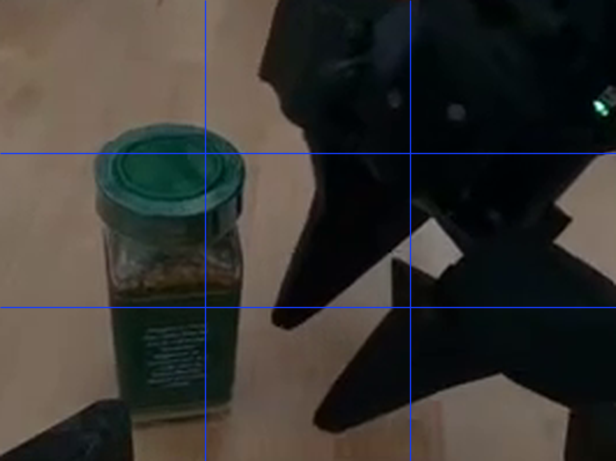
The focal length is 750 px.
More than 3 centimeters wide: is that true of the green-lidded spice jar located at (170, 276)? Yes.
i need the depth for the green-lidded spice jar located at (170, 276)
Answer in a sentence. Relative to the camera, the green-lidded spice jar located at (170, 276) sits at a depth of 22.6 centimeters.
